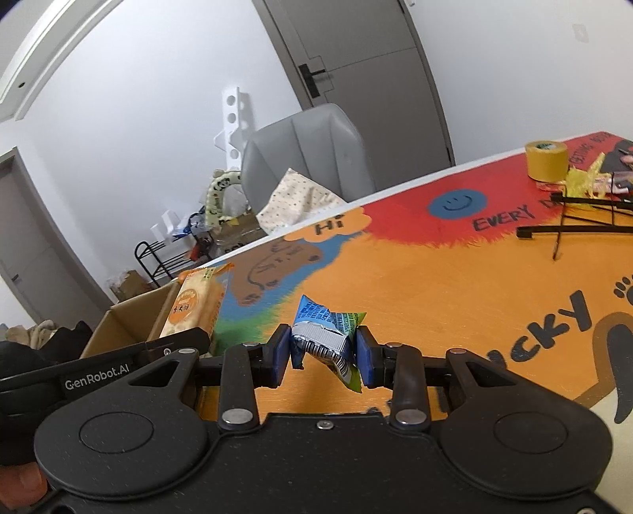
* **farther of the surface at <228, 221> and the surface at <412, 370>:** The surface at <228, 221>
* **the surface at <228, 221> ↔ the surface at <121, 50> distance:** 1.56m
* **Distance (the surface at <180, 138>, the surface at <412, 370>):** 2.12m
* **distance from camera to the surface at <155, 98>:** 1.55m
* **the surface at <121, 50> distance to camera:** 1.29m
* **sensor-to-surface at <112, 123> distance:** 1.59m
